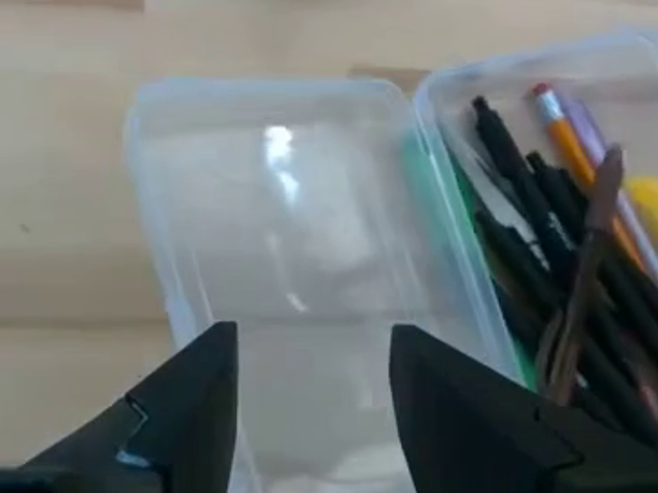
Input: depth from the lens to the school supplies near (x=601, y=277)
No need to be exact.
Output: It's roughly 28 cm from the lens.
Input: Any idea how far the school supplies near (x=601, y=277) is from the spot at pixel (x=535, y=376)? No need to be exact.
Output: I get 6 cm.
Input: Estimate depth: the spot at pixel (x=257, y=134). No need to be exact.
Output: I'd say 27 cm.
